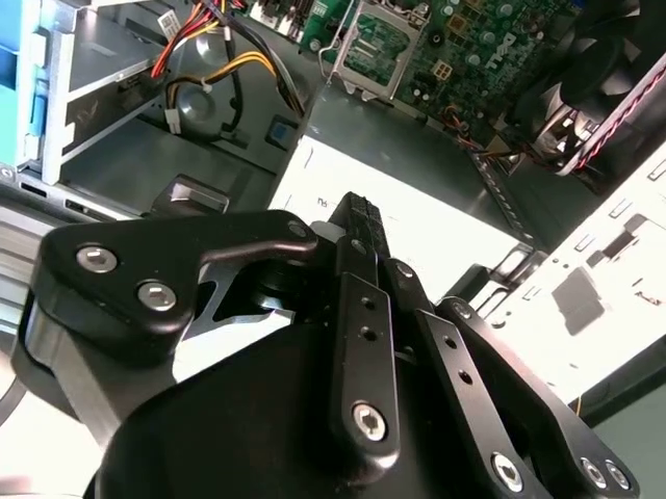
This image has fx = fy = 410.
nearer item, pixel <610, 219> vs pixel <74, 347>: pixel <74, 347>
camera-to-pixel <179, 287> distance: 0.08 m
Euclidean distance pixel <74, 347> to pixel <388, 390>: 0.05 m
